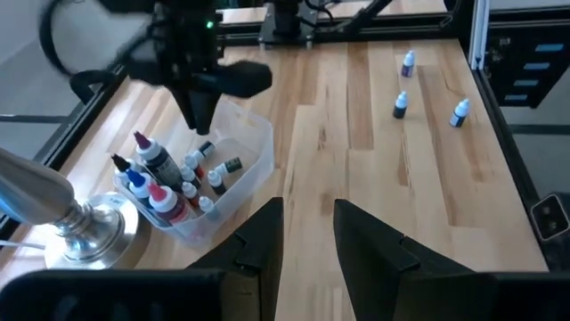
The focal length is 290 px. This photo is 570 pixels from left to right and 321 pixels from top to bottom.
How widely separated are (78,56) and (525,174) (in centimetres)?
322.9

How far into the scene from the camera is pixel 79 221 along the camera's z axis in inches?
13.57

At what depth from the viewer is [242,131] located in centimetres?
51.2

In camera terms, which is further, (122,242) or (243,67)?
(122,242)

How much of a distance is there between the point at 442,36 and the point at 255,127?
457mm

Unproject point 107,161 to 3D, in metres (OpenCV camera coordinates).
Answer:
(-0.323, -0.003, 0.513)

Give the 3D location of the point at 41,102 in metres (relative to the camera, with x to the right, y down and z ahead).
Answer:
(-1.825, -0.449, 2.116)

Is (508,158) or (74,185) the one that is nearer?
(508,158)

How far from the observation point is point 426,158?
443mm

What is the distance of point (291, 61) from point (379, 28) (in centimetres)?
21.2

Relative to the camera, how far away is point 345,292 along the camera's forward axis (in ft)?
1.121

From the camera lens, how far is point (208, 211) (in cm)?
38.3

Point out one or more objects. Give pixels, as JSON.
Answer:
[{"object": "clear plastic tub", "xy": [252, 160]}]

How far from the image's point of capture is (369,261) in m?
0.075

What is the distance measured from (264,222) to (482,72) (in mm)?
619

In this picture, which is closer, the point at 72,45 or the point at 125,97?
the point at 125,97

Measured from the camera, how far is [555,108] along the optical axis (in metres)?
1.574

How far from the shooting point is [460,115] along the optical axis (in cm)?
45.2
